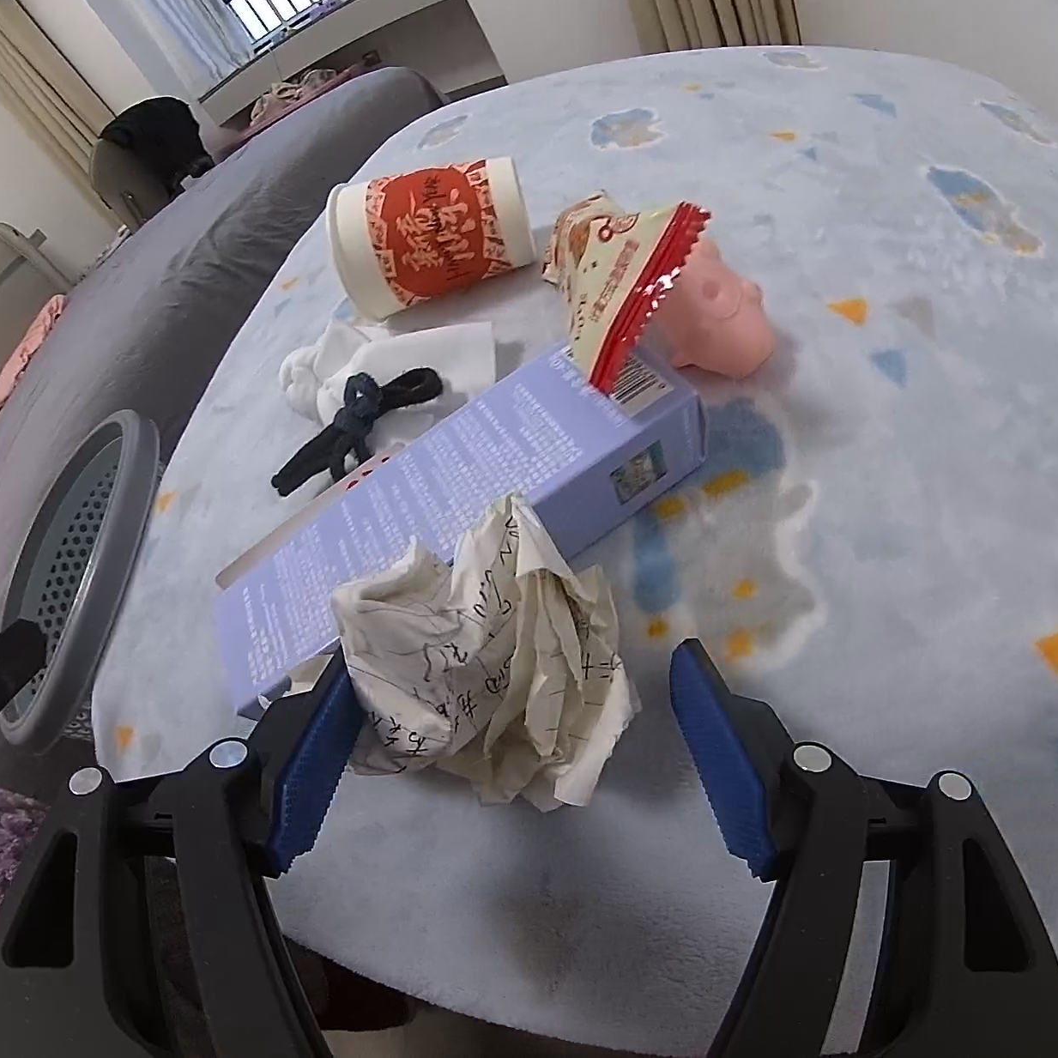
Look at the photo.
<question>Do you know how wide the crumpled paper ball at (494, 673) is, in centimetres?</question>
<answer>Approximately 5.8 centimetres.</answer>
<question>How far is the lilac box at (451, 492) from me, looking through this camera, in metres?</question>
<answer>About 0.133 metres from the camera.</answer>
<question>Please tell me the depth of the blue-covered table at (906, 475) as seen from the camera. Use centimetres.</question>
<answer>Approximately 12.2 centimetres.</answer>
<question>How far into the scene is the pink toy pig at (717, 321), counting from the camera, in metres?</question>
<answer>It's 0.141 metres away.</answer>
